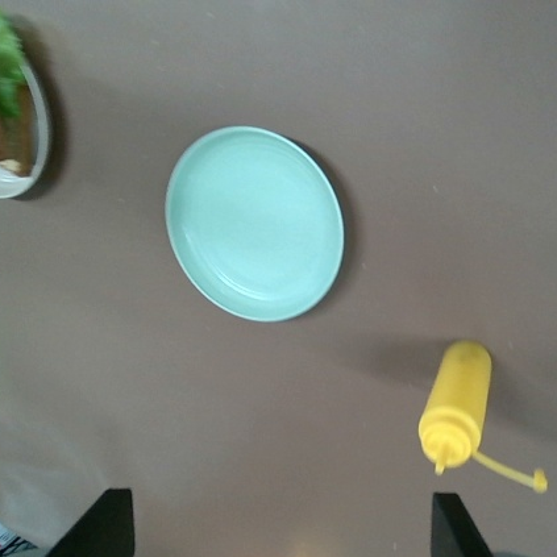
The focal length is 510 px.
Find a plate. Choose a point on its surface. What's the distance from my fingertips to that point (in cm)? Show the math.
Where the fingertips would meet: pixel (286, 503), depth: about 16.4 cm
Plate: pixel (254, 223), depth: about 53.2 cm
Forward = object depth - fingertip depth = 53.2 - 16.4 = 36.8 cm
Right of the fingertips: about -5.8 cm
Down from the fingertips: about -15.9 cm
Distance = sqrt(forward^2 + right^2 + down^2) = sqrt(36.8^2 + (-5.8)^2 + (-15.9)^2) = 40.5 cm
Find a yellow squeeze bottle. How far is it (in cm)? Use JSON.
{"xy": [456, 408], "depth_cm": 36.7}
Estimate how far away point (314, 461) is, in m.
0.636
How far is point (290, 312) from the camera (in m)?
0.537
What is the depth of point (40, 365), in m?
0.745
